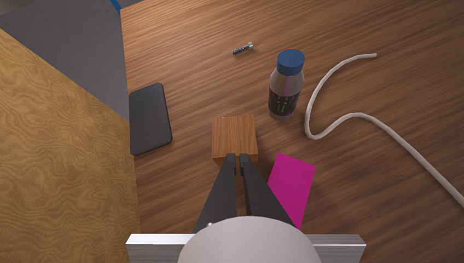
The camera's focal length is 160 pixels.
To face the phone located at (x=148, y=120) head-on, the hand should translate 6.2 inches left and 0.2 inches up.
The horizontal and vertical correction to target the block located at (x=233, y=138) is 0.1 inches left and 0.4 inches up.
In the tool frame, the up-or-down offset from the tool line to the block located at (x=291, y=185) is 1.3 inches down.
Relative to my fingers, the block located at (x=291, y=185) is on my right.
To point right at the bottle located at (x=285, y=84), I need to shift 2.4 inches right and 2.9 inches up.
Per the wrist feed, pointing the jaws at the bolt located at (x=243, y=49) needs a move up.
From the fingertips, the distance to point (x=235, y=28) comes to 14.3 inches.
